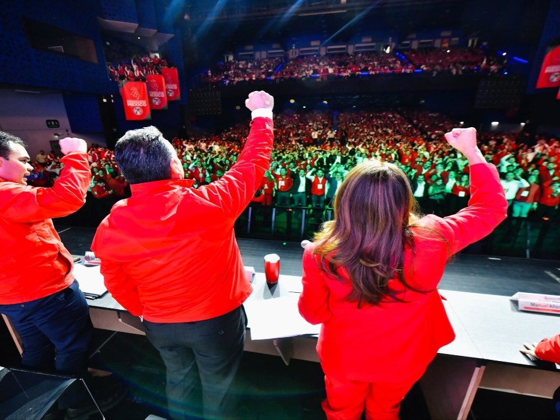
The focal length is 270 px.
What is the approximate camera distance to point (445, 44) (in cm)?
1761

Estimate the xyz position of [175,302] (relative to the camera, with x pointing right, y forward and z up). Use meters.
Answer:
(-0.50, 1.22, -0.44)

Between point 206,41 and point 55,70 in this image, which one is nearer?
point 55,70

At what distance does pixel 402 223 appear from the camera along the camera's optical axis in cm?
105

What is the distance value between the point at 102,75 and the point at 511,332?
45.5 feet

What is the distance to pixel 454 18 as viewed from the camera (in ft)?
51.8

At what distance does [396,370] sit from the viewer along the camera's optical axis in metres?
1.29

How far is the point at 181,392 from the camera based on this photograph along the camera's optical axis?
4.91ft

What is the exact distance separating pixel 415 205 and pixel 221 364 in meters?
1.22

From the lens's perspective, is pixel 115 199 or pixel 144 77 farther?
pixel 144 77

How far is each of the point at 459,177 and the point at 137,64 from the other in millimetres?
14207

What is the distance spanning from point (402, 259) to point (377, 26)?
811 inches

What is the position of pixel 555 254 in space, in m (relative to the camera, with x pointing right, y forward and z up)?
(4.00, 4.34, -0.65)

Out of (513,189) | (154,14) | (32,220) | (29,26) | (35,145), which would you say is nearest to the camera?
(32,220)

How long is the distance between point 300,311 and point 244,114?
17.6 m

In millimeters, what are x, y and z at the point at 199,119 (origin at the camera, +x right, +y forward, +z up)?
(-4986, 16056, 5512)

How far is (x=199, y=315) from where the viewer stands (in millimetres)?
1269

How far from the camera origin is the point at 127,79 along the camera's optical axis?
32.8ft

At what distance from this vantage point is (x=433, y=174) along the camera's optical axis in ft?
17.4

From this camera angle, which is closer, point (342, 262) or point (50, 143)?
point (342, 262)

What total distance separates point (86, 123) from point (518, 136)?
1943 cm

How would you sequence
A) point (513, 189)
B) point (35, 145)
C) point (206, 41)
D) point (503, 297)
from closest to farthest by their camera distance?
point (503, 297), point (513, 189), point (35, 145), point (206, 41)

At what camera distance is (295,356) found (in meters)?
2.11
